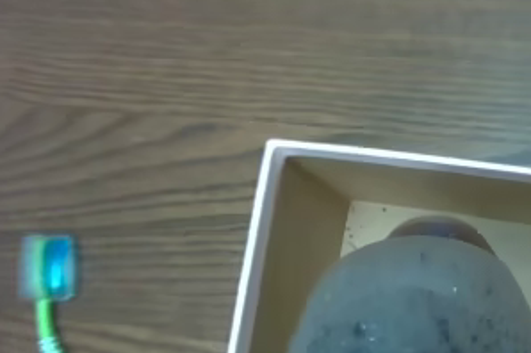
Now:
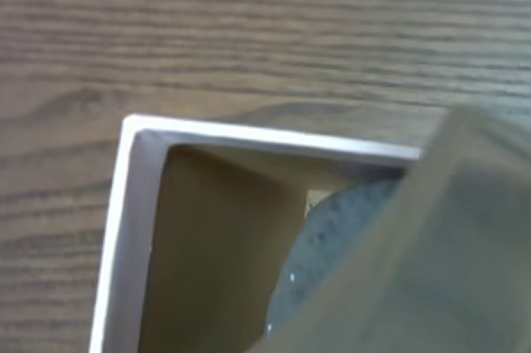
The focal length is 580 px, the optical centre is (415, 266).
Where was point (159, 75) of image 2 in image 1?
[256, 114]
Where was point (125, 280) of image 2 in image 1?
[265, 213]
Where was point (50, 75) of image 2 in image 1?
[182, 113]
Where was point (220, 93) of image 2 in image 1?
[296, 126]
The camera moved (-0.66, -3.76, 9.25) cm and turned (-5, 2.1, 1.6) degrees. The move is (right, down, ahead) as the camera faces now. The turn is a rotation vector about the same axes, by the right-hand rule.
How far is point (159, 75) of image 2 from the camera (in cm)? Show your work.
Same point in image 1: (256, 114)
Lens distortion: small
With the camera's turn undone = (256, 114) rotated by (5, -2.1, -1.6) degrees = (223, 61)
Shift in x = 223 - 159 = 64 px
Pixels from centre = 223 - 415 = -192 px
Depth = (focal length × move right - pixels from centre × move ahead) / shift = (580 × (-0.66) - (-192) × 9.25) / 64 = (-382.8 - (-1776)) / 64 = 1393.2 / 64 = 21.8 cm
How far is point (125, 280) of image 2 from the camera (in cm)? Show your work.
Same point in image 1: (265, 213)
Lens distortion: small
With the camera's turn undone = (265, 213) rotated by (5, -2.1, -1.6) degrees = (238, 165)
Shift in y = 165 - 280 = -115 px
Pixels from centre = 165 - 266 = -101 px
Depth = (focal length × move down - pixels from centre × move ahead) / shift = (580 × (-3.76) - (-101) × 9.25) / (-115) = (-2180.8 - (-934.25)) / (-115) = -1246.55 / (-115) = 10.8 cm
